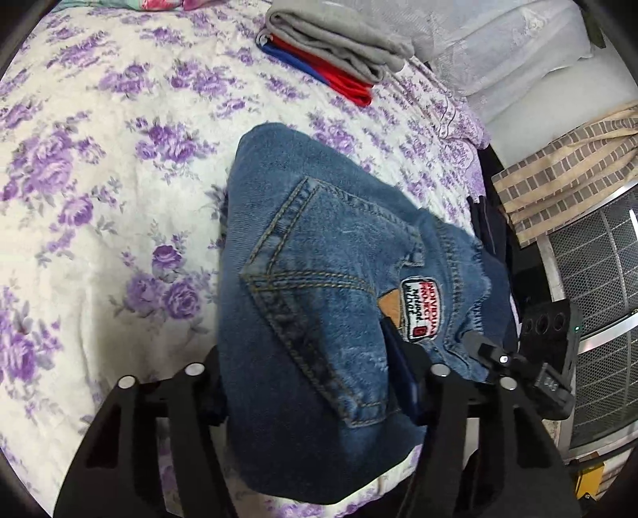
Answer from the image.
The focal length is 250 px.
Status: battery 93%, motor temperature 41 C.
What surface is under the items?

They are on a white fabric surface with a purple floral print, like a bed sheet.

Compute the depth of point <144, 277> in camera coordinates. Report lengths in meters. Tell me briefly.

Depth: 0.099 m.

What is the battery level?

93%

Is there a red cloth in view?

Yes, there is.

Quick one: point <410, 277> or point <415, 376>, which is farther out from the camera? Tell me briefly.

Point <410, 277> is more distant.

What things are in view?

Folded blue denim, a small stack of grey, red and blue cloth, floral fabric, a brown checked cloth, a dark mesh panel with a pale frame, and black gripper parts.

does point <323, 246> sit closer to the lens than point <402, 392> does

no

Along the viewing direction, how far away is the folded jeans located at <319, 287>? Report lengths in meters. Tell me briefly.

Around 0.088 m.

